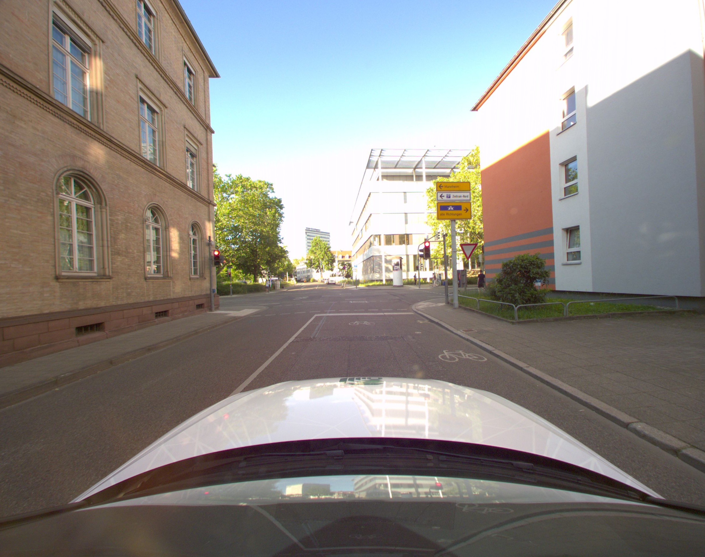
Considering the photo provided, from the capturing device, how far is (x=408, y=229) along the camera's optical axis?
4765 cm

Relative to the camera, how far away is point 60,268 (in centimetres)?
641

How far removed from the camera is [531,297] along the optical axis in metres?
8.46

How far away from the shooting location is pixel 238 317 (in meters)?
11.9

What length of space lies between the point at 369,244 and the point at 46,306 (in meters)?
47.4

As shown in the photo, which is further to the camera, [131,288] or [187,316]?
[187,316]

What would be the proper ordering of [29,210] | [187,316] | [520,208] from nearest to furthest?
1. [29,210]
2. [187,316]
3. [520,208]

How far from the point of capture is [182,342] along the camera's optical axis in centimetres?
765

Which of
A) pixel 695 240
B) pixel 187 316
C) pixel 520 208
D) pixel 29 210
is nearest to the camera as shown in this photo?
pixel 29 210

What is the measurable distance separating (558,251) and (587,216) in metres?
1.81

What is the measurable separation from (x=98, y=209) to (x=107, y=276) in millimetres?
1949

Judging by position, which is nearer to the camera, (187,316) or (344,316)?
(344,316)

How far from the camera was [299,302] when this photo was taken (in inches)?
709

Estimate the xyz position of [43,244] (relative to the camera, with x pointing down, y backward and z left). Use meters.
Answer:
(-0.74, -6.09, 7.25)

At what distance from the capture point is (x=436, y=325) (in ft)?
28.4

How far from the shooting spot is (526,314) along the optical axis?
308 inches

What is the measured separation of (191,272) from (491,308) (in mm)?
13449

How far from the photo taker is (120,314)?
811 centimetres

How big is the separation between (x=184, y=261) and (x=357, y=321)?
8.61 meters

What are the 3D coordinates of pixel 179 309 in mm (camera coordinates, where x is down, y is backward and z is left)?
(1377, -11293, 7616)

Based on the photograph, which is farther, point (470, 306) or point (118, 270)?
point (470, 306)

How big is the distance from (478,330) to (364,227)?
171 ft

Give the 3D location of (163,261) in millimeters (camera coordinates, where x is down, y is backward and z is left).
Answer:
(-603, -10698, 7871)
